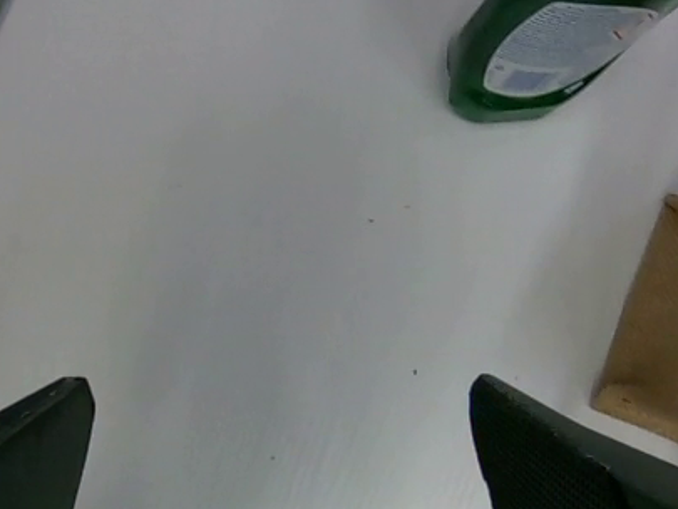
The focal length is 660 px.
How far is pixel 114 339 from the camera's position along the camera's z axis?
14.50 inches

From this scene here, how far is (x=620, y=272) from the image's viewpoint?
0.42 m

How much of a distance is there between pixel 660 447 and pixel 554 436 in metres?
0.34

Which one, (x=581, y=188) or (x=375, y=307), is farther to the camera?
(x=581, y=188)

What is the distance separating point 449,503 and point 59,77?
345mm

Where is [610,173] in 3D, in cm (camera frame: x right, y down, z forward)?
(16.6, -4.9, 42.7)

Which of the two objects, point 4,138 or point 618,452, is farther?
point 4,138

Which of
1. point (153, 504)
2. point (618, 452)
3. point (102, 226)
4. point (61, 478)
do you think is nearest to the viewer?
point (618, 452)

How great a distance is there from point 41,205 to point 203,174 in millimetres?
98

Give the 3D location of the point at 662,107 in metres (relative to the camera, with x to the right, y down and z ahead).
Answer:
(0.201, -0.091, 0.440)

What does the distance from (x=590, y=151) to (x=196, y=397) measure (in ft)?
0.93

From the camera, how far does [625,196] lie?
426mm

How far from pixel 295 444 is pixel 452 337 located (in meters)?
0.11

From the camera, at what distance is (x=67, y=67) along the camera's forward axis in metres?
0.39

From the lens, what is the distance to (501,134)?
1.385 ft

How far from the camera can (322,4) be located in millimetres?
422

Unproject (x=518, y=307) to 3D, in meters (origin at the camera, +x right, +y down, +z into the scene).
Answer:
(0.107, 0.032, 0.404)

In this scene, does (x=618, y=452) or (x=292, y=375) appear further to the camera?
(x=292, y=375)

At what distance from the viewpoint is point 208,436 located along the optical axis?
0.37 metres

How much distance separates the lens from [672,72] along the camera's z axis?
0.45 meters

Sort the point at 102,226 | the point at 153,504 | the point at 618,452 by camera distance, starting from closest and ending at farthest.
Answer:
the point at 618,452
the point at 153,504
the point at 102,226

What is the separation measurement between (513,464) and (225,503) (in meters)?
0.28

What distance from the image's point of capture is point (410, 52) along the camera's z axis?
42.4cm
